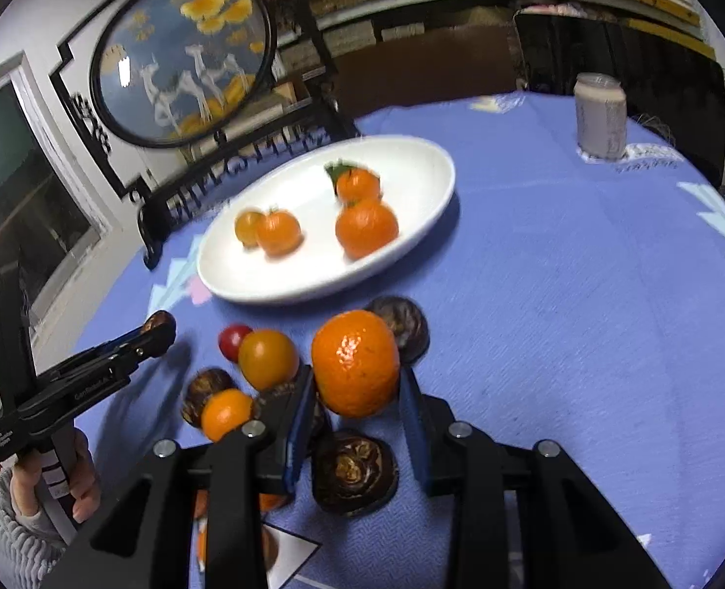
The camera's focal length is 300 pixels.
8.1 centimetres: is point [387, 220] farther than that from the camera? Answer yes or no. yes
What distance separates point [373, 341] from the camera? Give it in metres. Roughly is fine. It's roughly 0.11 metres from the lens.
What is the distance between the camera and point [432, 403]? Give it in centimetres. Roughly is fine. Approximately 9 centimetres.
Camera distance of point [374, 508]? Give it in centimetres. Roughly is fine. About 12 centimetres.
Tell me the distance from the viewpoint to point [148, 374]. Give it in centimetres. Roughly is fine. I'd say 23 centimetres.
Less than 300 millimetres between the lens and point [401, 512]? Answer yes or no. yes
